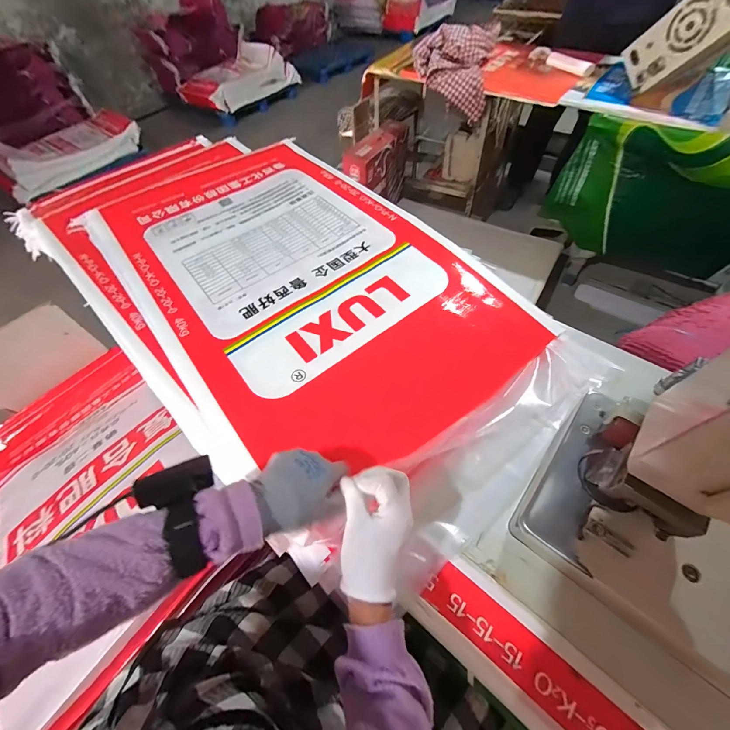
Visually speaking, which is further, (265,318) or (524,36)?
(524,36)

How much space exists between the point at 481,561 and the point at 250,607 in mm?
318

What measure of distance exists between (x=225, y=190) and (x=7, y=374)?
78.1cm

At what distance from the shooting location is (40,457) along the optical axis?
852 millimetres

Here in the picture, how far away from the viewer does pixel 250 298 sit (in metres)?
0.604

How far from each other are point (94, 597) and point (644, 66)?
1.759 metres

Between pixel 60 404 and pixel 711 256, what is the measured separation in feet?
7.491

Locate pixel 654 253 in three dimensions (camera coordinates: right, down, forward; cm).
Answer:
(121.0, -46.4, 135.5)

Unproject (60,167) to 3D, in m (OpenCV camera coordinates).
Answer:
(-1.857, -1.204, 1.981)

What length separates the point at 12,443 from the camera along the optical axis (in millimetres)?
894

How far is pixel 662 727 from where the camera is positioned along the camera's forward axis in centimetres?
32.3

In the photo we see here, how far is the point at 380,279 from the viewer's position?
24.39 inches

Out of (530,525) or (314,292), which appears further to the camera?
(314,292)

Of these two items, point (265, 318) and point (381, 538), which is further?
point (265, 318)

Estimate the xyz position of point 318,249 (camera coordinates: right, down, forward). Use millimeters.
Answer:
(-96, -241, 678)

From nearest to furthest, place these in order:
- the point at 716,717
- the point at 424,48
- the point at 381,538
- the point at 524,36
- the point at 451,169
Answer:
the point at 381,538
the point at 716,717
the point at 424,48
the point at 451,169
the point at 524,36

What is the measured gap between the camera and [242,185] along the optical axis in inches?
32.47

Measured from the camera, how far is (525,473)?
46.8cm

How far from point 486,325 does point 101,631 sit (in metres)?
0.596

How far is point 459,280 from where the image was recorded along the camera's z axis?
1.999 ft

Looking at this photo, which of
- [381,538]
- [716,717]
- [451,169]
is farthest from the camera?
[451,169]

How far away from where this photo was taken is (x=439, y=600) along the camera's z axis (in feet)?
1.285

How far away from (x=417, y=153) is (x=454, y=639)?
225.7cm
